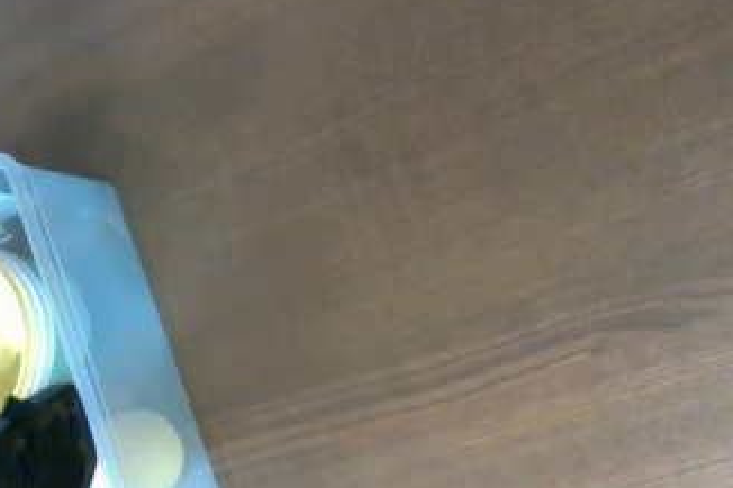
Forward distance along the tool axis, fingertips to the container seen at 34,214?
11.2 in
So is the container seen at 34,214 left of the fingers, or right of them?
left
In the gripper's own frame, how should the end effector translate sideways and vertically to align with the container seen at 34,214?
left by 9.1 in, down by 5.0 in
